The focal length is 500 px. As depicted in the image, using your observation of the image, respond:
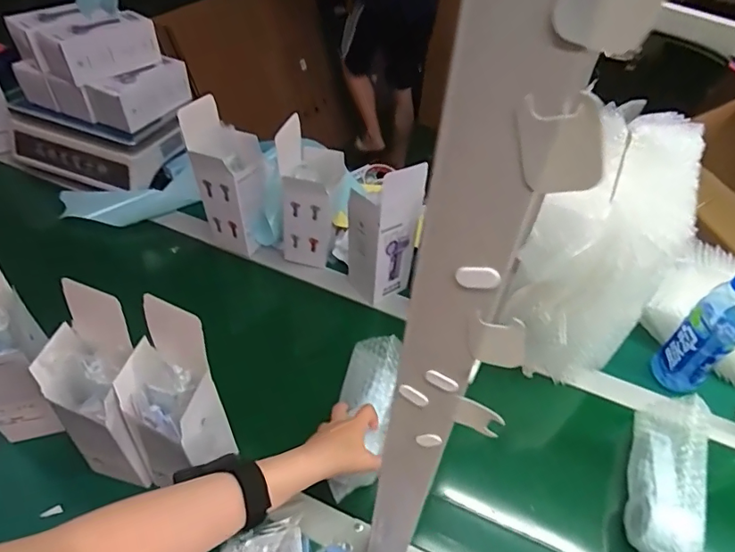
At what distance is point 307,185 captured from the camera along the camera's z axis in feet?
2.355

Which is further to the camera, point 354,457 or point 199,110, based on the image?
point 199,110

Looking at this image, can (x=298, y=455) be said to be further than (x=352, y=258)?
No

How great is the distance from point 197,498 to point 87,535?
0.087 m

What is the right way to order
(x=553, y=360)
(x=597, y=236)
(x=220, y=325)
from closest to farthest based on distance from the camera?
(x=597, y=236) < (x=553, y=360) < (x=220, y=325)

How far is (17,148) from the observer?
96.6cm

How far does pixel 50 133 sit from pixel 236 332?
1.599ft

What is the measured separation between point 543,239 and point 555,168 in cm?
44.5

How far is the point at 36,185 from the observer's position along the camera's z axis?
42.97 inches

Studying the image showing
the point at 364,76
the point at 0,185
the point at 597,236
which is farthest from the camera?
the point at 364,76

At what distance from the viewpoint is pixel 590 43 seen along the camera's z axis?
13.3 centimetres

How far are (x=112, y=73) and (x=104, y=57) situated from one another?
0.132 feet

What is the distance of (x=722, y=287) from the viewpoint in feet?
2.057

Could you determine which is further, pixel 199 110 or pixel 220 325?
pixel 220 325

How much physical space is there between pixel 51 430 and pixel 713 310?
868 millimetres

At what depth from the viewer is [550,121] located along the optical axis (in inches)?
5.94

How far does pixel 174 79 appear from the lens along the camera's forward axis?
38.06 inches

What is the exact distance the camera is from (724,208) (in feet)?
3.988

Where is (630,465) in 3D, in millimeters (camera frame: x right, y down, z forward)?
(332, 239, 602)

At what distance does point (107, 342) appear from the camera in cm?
50.9

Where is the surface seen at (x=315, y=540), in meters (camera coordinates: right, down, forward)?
(-0.058, 0.297, 0.547)

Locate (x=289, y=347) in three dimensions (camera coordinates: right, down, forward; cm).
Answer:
(-15.8, 14.7, 101.4)

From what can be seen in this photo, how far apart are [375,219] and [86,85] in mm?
551
